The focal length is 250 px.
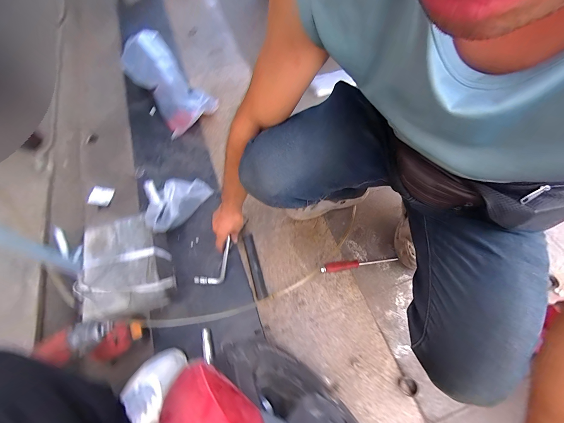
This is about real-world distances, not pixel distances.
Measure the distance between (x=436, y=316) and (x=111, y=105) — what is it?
65.21 inches

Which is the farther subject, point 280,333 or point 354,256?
point 354,256

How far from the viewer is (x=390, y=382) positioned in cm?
61.8

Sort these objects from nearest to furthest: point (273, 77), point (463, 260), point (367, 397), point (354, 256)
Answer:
1. point (273, 77)
2. point (463, 260)
3. point (367, 397)
4. point (354, 256)

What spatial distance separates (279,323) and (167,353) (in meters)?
0.305

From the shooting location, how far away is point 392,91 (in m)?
0.287

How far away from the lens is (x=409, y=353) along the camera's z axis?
0.639 meters

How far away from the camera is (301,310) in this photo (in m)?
0.704

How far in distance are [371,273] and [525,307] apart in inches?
15.16

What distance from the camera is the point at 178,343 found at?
701 millimetres

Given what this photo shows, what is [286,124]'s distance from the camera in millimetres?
418

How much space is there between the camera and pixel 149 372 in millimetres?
619

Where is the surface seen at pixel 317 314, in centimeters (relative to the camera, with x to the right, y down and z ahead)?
(10.0, 28.9, 69.9)

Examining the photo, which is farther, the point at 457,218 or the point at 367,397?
the point at 367,397

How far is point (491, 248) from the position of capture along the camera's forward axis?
404 mm

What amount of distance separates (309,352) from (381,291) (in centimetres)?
26.3

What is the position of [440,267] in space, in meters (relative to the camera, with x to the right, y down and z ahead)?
(0.275, 0.098, 0.431)

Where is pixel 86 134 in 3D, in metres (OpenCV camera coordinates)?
(-0.805, -0.317, 1.024)

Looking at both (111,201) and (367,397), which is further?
(111,201)

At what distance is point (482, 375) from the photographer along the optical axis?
353mm

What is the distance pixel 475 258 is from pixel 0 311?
97.9 cm

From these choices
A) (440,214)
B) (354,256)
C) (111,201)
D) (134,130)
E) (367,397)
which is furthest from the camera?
(134,130)

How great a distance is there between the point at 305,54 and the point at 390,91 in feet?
0.382
